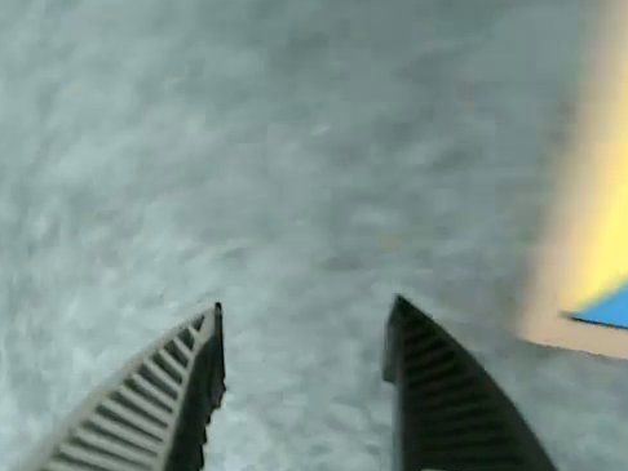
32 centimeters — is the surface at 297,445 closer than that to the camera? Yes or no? yes
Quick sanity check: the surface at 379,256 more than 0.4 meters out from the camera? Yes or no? no
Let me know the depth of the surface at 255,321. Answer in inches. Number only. 7.3
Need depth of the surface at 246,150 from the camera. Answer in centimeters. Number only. 17.1
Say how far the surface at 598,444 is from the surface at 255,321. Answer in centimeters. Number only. 12.5
